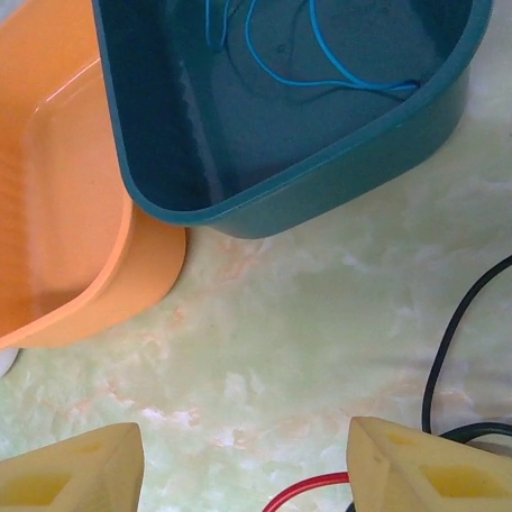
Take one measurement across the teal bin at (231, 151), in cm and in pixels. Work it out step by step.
Real span ≈ 15.9 cm
Opposite edges: (112, 119), (458, 119)
Apparent span = 458 − 112 = 346 px
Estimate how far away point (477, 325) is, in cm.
17.8
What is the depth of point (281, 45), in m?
0.258
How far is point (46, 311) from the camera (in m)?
0.314
